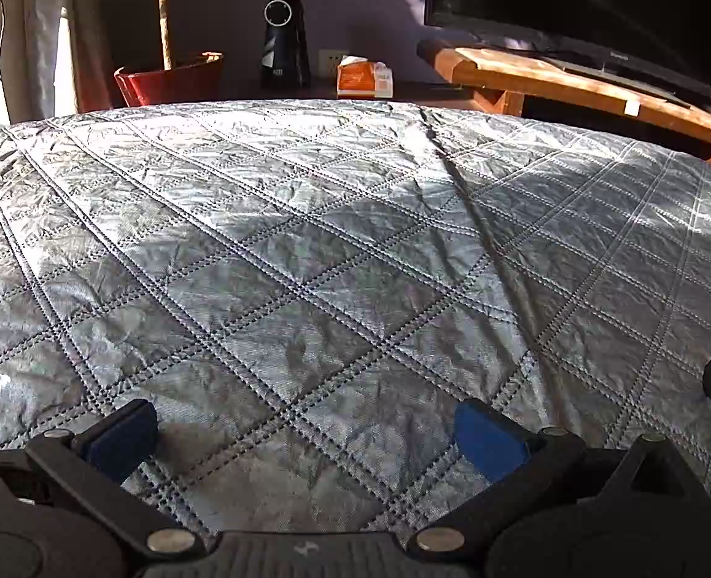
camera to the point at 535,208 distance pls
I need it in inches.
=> 11.9in
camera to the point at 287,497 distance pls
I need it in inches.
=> 5.1in
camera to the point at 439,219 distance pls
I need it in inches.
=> 10.8in
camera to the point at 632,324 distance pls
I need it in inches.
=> 8.2in
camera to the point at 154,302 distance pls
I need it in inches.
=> 7.7in
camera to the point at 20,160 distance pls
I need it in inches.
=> 13.6in
